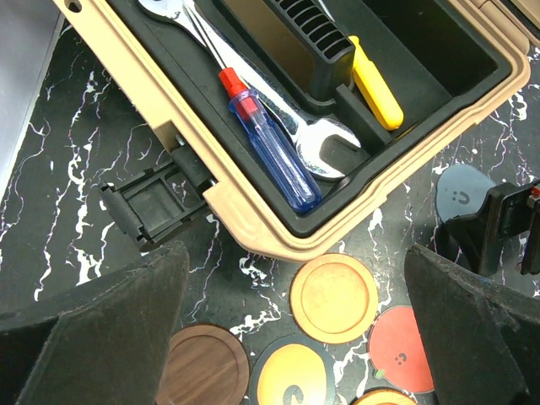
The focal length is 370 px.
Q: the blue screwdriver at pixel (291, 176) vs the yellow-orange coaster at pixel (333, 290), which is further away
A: Probably the yellow-orange coaster.
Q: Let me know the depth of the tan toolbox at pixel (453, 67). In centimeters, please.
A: Its depth is about 28.8cm.
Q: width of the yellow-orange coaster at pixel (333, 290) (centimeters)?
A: Somewhere near 9.0cm.
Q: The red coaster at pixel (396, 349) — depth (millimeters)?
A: Looks like 366mm.
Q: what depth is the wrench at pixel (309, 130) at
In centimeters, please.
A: It's roughly 27.2cm from the lens.
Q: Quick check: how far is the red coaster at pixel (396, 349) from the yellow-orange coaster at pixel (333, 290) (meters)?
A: About 0.086m apart.
